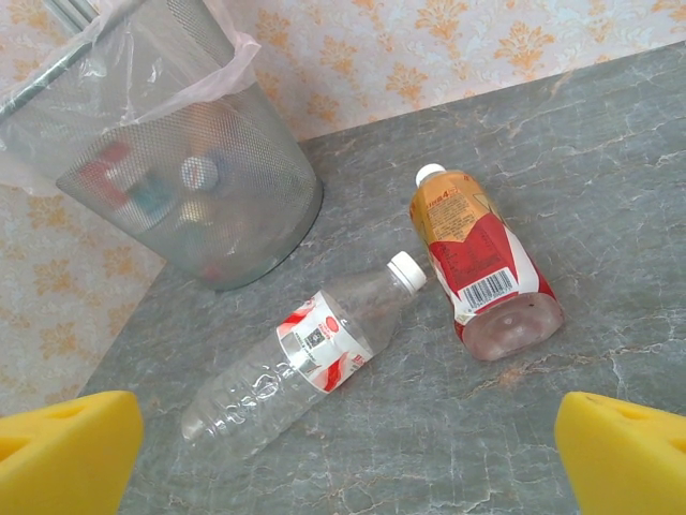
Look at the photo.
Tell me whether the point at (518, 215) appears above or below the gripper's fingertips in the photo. above
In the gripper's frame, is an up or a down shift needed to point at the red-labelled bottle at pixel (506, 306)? down
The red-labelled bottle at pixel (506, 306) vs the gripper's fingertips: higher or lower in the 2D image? higher
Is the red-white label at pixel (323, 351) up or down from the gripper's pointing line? down
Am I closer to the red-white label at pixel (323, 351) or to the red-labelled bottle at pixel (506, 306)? the red-labelled bottle
